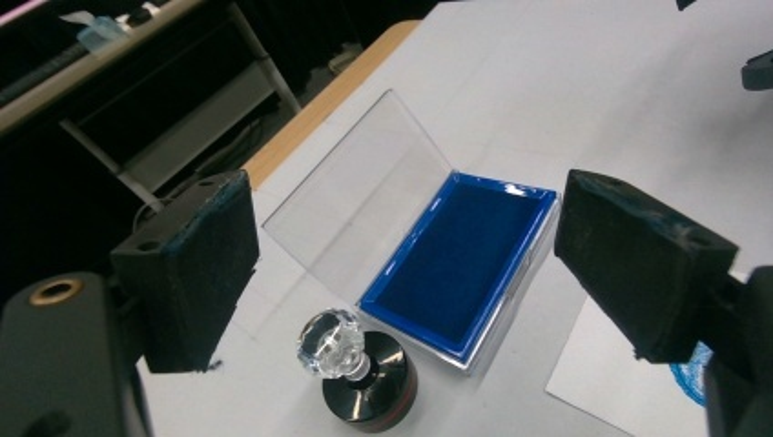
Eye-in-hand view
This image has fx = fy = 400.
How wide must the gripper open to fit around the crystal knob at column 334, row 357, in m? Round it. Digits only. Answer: 0.03
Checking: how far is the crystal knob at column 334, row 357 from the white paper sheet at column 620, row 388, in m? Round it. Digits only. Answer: 0.14
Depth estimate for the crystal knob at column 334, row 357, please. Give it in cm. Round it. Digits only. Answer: 19
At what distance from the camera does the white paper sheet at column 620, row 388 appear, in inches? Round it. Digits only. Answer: 8
